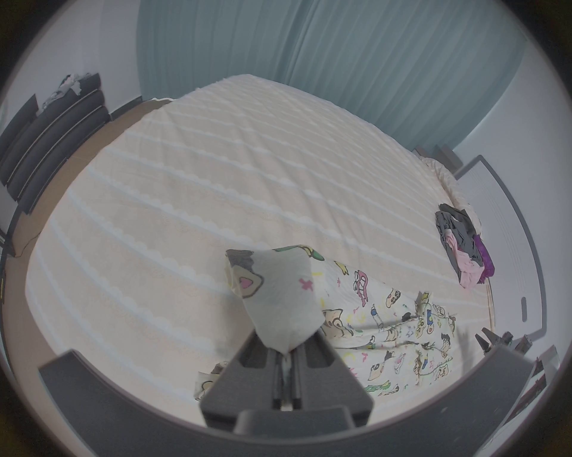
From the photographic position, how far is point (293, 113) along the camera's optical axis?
0.523m

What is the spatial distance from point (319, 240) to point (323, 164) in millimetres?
234

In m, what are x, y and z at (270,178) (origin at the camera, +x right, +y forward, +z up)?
(-0.031, 0.308, 0.103)

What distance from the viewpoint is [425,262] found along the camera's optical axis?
0.342 meters

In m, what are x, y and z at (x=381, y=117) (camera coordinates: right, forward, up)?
(0.816, 1.000, 0.953)

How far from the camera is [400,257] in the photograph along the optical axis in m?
0.318

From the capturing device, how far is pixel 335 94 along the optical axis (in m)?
0.946

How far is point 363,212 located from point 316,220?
14.4 centimetres

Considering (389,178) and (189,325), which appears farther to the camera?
(389,178)

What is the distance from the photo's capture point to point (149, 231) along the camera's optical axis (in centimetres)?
19.0

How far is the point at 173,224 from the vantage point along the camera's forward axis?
0.685 feet

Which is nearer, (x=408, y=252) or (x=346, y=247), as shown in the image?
(x=346, y=247)

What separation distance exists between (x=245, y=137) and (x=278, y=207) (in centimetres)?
22.9

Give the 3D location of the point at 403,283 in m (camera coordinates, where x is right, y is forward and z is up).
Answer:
(0.265, 0.284, -0.123)

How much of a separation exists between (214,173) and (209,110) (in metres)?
0.318

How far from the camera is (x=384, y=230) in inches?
13.49

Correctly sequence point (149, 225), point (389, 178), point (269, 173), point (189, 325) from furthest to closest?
point (389, 178)
point (269, 173)
point (149, 225)
point (189, 325)

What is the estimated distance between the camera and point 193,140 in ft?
0.998

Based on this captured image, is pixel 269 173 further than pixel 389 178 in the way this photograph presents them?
No

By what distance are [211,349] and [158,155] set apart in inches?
14.73

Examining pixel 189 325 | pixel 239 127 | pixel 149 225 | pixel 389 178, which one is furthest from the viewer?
pixel 389 178

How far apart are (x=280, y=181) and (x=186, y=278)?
245 millimetres

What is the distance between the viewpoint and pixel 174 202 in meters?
0.224
